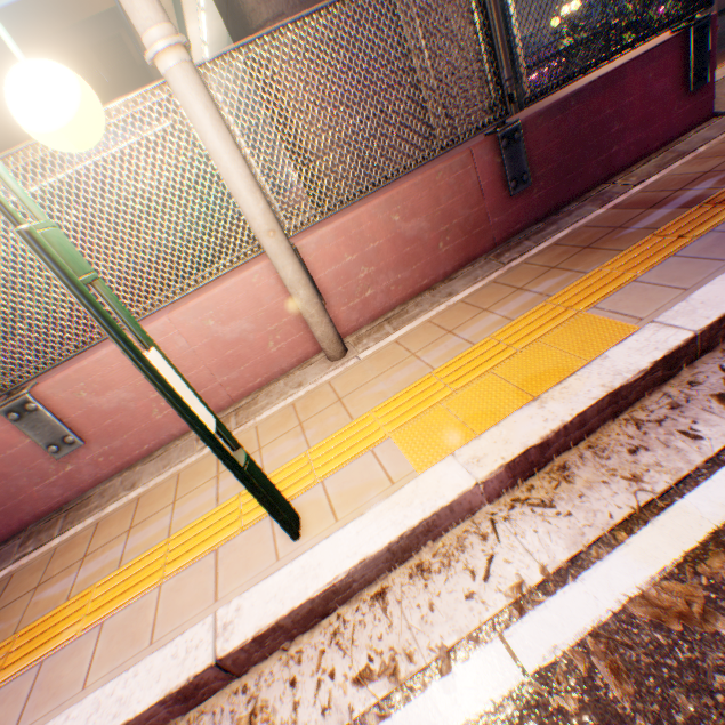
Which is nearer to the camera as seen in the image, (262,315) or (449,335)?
(449,335)

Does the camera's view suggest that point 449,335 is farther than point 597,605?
Yes

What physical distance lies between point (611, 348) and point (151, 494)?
3304mm

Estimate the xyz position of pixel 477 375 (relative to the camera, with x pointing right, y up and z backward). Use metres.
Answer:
(0.73, -0.08, -2.31)

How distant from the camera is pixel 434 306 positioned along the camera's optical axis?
3.34 m

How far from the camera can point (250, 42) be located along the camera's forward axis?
7.73ft

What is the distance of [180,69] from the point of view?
221cm

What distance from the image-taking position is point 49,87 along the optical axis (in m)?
1.22

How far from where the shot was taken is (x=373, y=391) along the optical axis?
268 centimetres

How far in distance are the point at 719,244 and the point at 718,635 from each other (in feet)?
7.63

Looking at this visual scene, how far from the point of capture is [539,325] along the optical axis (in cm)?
245

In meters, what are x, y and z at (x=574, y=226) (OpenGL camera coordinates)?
(2.02, 1.29, -3.47)

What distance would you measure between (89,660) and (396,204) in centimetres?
363

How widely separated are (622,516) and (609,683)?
1.97 ft

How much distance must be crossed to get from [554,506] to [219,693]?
171 centimetres

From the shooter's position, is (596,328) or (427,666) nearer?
(427,666)

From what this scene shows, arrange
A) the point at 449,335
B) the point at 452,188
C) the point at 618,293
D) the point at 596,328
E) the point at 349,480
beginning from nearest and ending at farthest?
the point at 349,480 → the point at 596,328 → the point at 618,293 → the point at 449,335 → the point at 452,188

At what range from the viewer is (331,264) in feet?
10.6

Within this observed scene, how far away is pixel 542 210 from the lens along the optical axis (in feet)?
12.4

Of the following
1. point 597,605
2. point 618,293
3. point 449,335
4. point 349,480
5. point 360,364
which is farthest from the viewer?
point 360,364

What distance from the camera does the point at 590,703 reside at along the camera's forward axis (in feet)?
3.79

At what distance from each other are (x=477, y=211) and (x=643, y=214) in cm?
135

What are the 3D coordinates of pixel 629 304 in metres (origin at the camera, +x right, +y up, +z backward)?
(1.65, 0.36, -2.26)
